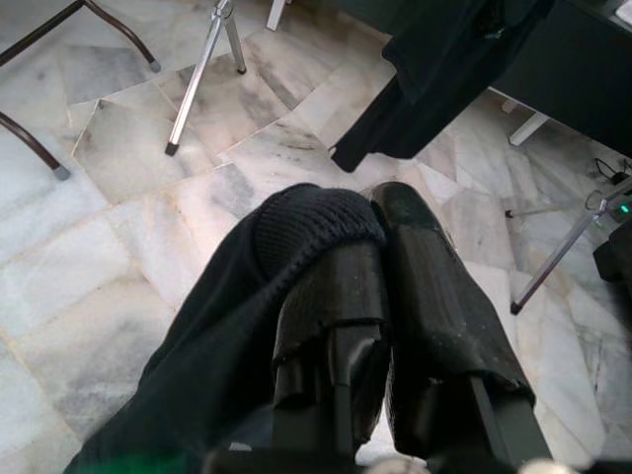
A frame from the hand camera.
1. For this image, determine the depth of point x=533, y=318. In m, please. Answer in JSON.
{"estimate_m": 1.145}
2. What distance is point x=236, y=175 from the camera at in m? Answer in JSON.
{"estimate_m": 1.011}
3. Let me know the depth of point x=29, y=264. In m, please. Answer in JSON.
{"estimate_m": 0.738}
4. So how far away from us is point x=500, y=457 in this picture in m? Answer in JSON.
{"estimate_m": 0.061}
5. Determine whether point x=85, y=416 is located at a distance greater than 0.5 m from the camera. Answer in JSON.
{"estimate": true}
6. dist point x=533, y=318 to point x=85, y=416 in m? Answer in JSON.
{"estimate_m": 1.120}
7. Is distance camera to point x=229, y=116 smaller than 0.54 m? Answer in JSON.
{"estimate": false}
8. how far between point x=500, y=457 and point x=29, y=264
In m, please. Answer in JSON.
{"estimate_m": 0.886}
